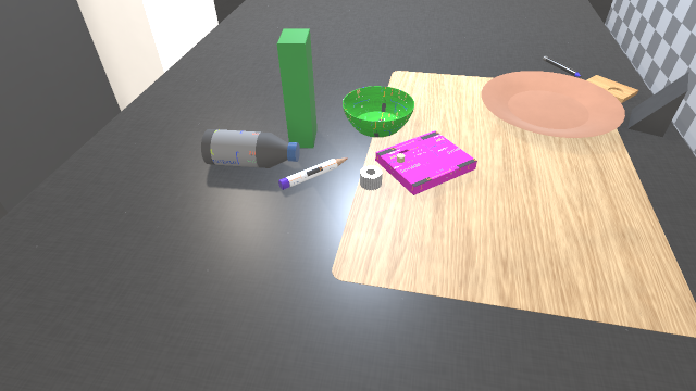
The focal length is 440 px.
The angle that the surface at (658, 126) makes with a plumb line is 0°.
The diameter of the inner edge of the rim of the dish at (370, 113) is 12.2 cm.
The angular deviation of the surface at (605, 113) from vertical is 71°.
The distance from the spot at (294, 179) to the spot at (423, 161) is 20.1 cm.
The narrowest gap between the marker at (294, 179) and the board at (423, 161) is 4.4 cm.
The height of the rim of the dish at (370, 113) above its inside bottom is 4.2 cm.
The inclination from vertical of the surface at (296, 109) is 0°.
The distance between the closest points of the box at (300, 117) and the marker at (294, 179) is 5.7 cm.
